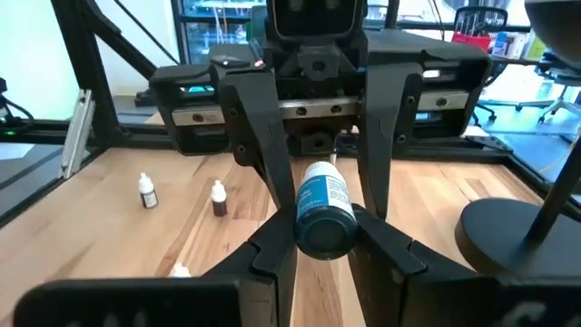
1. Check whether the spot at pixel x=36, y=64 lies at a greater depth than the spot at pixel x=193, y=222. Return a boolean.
True
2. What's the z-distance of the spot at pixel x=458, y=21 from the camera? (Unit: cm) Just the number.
230.4
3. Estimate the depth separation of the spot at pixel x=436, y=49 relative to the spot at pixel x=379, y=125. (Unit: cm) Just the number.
2.2
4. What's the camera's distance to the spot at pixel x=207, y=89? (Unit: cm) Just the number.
17.3
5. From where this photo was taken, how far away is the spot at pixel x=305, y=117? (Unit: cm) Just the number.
17.4
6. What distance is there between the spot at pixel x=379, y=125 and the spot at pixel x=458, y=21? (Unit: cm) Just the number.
273.4
